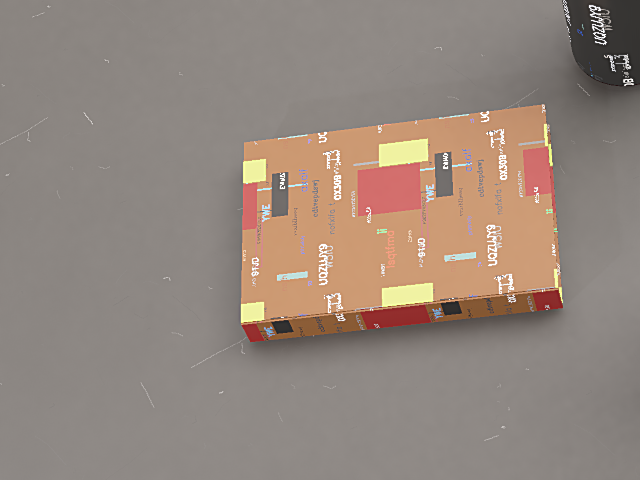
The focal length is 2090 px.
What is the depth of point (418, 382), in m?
1.151
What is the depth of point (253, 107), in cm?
127.1
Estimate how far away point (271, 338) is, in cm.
118.4
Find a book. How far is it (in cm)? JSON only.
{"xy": [399, 225], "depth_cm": 117.9}
